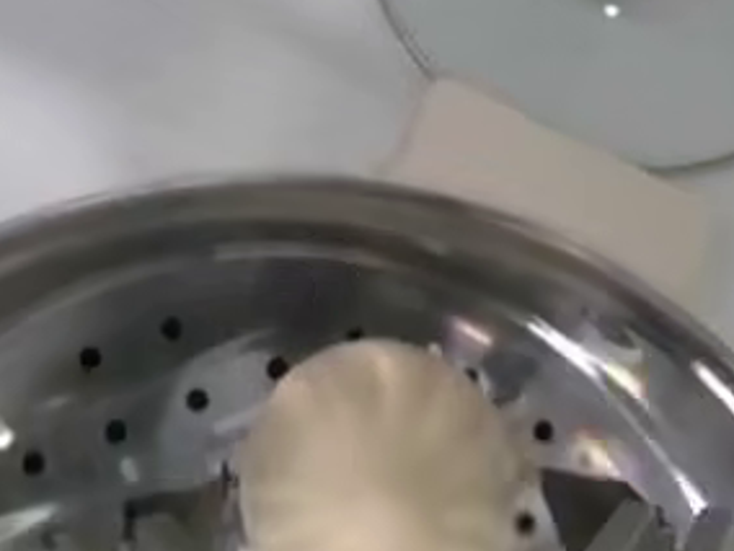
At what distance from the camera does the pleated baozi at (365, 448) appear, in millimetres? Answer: 231 mm
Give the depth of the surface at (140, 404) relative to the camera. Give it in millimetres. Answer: 264 mm
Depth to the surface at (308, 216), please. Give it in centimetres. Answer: 25.3 cm
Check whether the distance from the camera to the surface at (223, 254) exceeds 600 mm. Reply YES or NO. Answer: NO
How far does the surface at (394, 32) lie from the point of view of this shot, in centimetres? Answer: 42.6 cm
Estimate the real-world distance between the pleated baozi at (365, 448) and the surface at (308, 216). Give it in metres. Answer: 0.070 m
